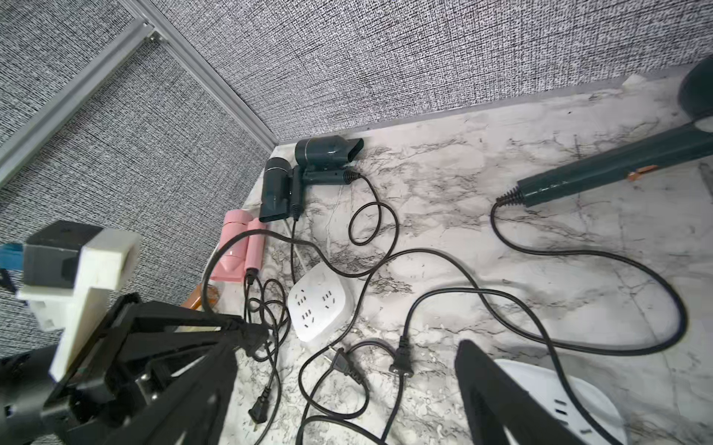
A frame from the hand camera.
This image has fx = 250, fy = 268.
Of the green blow dryer located at (632, 155) and the white power strip located at (320, 300), the one closer to the gripper's fingertips is the white power strip.
To reach the plug located at (402, 368), the hand has to go right.
On the wrist cam picture, the plug located at (402, 368) is away from where the fingers aim, vertically, by 193 millimetres down.
For the fingertips to be even with the plug located at (402, 368), the arm must advance 125 millimetres.
